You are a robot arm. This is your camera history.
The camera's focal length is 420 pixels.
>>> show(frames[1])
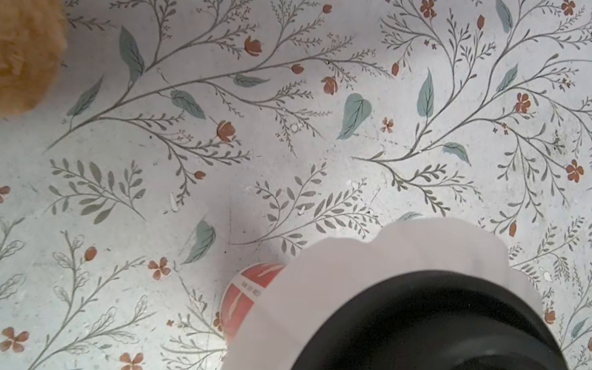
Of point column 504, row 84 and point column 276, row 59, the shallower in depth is point column 276, row 59.
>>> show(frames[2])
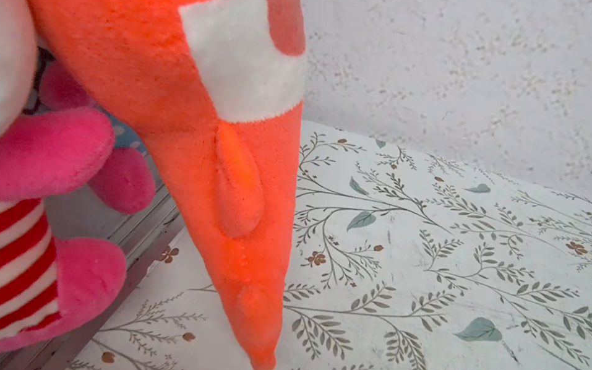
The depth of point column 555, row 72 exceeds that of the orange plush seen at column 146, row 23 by 10 inches.
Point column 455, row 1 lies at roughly 15 inches from the camera.
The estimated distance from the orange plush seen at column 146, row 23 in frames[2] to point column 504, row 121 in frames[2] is 15 inches.
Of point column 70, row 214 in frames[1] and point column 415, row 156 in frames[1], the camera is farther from point column 415, row 156 in frames[1].
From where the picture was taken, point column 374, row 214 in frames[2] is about 13 inches away.
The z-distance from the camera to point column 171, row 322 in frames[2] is 9 inches.
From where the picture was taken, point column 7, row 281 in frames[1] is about 9 inches away.
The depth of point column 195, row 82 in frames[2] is 5 inches.
